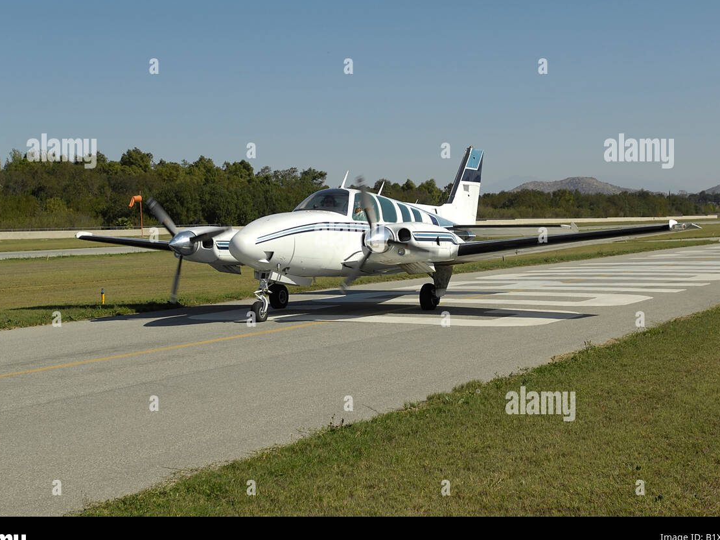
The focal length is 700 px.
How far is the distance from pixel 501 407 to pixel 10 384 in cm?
727

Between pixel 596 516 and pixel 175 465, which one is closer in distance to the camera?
pixel 596 516

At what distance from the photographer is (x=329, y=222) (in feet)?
57.4

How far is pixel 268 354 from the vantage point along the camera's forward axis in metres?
12.9

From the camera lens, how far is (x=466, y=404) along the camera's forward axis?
8.97m

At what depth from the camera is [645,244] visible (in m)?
57.3

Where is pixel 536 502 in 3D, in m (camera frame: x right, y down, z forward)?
(1.41, 1.85, 5.62)

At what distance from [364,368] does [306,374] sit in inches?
40.6

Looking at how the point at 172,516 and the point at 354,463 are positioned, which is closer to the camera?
the point at 172,516

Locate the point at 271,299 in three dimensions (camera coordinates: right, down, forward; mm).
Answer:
(-2523, 828, 19875)

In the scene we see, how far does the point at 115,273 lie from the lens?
36.8m

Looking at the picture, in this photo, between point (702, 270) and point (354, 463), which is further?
point (702, 270)

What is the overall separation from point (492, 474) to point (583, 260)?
37517 mm

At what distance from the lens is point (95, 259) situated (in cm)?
4776

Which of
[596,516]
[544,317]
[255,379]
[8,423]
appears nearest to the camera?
[596,516]

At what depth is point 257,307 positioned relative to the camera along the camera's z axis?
56.1ft

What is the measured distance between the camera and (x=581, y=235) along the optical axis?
17504 mm

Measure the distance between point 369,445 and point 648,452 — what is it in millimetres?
2722

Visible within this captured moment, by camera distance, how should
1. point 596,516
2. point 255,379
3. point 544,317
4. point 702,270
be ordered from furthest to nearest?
point 702,270, point 544,317, point 255,379, point 596,516

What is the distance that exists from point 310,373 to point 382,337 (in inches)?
148

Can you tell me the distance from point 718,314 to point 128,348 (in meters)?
13.3

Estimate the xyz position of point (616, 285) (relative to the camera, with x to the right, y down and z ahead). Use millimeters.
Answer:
(9260, 561, 25445)
